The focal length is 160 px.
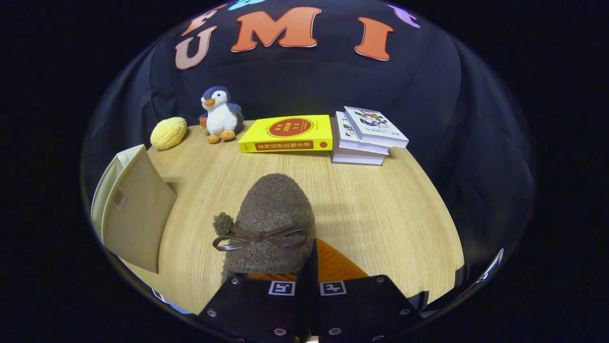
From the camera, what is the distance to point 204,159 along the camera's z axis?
15.79 inches

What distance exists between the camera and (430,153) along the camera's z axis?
2.334 feet

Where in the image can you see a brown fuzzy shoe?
[273, 214]

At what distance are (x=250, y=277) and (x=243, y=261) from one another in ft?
0.052

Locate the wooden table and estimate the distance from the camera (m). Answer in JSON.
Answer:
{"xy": [380, 214], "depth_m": 0.300}

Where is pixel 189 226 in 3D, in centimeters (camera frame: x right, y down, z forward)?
(-24.9, 11.7, 24.0)

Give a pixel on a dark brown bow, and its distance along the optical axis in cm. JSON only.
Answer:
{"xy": [259, 237], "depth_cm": 10.8}

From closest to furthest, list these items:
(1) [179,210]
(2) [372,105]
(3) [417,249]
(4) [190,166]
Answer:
1. (3) [417,249]
2. (1) [179,210]
3. (4) [190,166]
4. (2) [372,105]

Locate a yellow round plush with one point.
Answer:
(168, 132)

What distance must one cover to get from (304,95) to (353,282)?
69.7 centimetres

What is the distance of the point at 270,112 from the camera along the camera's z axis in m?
0.649

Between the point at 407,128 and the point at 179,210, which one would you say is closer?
the point at 179,210

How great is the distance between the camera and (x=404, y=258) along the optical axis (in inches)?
8.58

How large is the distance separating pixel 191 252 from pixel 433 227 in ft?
1.719

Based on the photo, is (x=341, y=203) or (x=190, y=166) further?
(x=190, y=166)

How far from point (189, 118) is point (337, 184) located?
97.4cm

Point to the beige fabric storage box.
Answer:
[135, 209]

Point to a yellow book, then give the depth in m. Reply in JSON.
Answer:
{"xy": [288, 133], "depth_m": 0.413}

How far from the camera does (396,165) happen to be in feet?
1.398

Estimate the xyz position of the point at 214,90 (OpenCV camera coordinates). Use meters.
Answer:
(-0.310, -0.326, 0.362)

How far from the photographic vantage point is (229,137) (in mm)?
459

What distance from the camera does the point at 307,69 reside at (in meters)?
0.483

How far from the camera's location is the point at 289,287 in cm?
6.3
